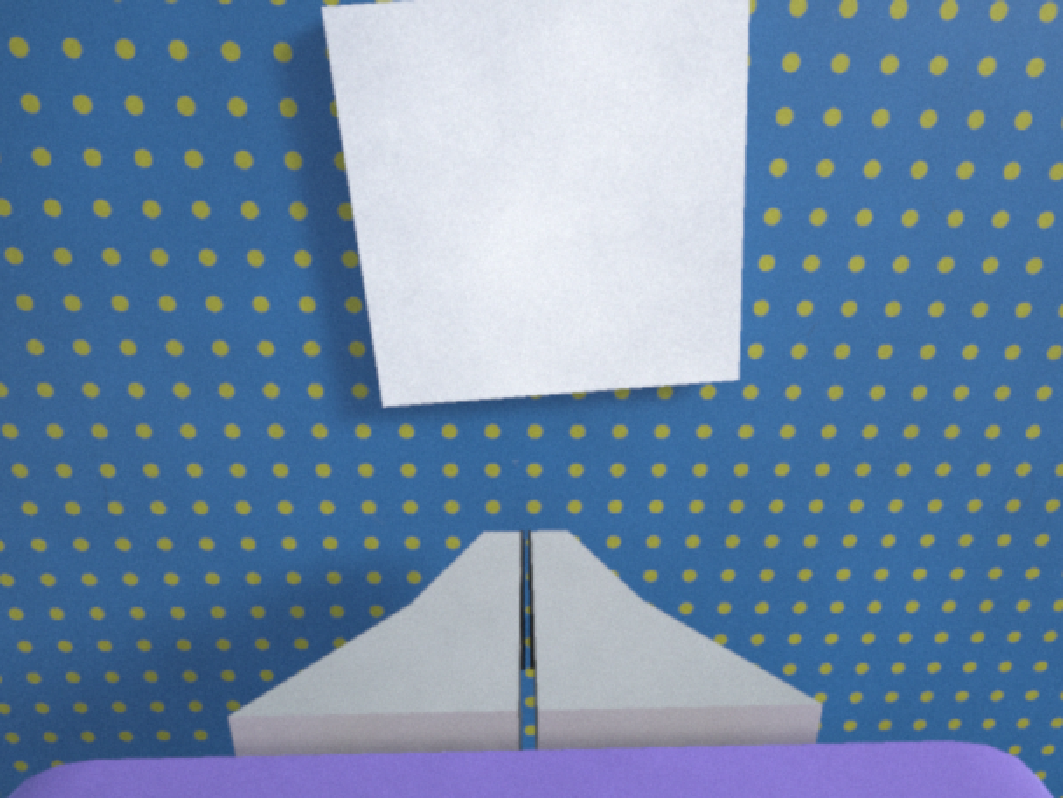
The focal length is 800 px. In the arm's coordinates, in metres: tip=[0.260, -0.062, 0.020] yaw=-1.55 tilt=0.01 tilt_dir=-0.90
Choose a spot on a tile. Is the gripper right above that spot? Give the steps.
Tile: pixel (546, 191)
Spot straight below the gripper: (523, 486)
Offset right in the picture ≈ 0.004 m
Offset up in the picture ≈ 0.058 m
Picture right, in the arm's axes = (cos(yaw), sin(yaw)) = (cos(-1.55), sin(-1.55)) = (0.021, -1.000)
Picture up, in the arm's axes = (-sin(yaw), cos(yaw)) = (1.000, 0.021)
Move = offset right × picture right + offset up × picture up = 0.004 × (0.021, -1.000) + 0.058 × (1.000, 0.021) = (0.058, -0.003) m
Goal = tip + move = (0.260, -0.062) + (0.058, -0.003) = (0.318, -0.065) m
Distance to move = √(0.058² + (-0.003)²) = 0.058 m
Lined up (within 0.02 m)? 0.058 ≥ 0.02, so no
